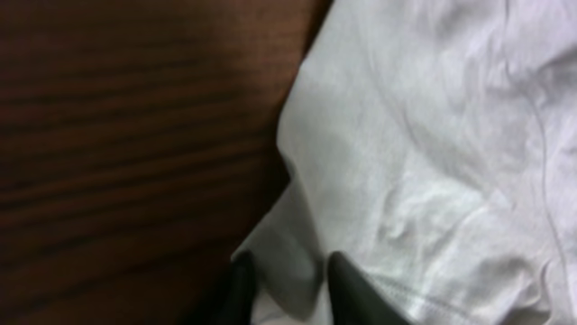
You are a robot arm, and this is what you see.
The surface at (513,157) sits 0.159 m from the camera.
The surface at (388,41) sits 0.126 m from the camera.
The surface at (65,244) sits 0.080 m from the camera.
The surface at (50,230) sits 0.079 m from the camera.
